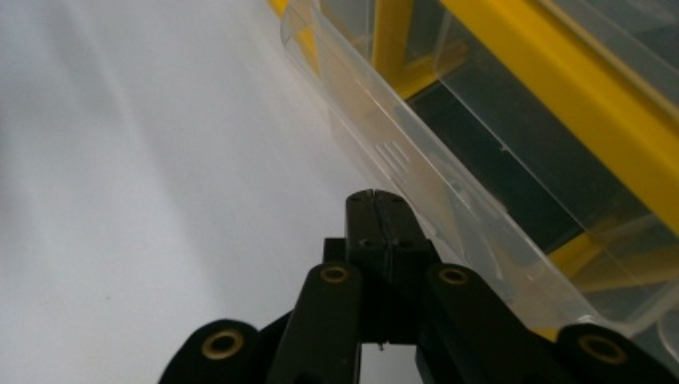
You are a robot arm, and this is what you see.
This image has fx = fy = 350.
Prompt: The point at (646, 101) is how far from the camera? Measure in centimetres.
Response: Estimated at 7.1 centimetres.

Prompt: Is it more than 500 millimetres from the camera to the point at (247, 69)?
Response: Nope.

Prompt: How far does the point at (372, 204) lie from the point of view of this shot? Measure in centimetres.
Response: Looks like 11.1 centimetres.

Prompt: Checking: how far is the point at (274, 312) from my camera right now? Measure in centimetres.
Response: 17.3 centimetres, roughly.

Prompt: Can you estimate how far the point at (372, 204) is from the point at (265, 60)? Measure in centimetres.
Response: Just about 15.7 centimetres.

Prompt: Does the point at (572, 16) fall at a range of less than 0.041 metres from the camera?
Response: Nope.

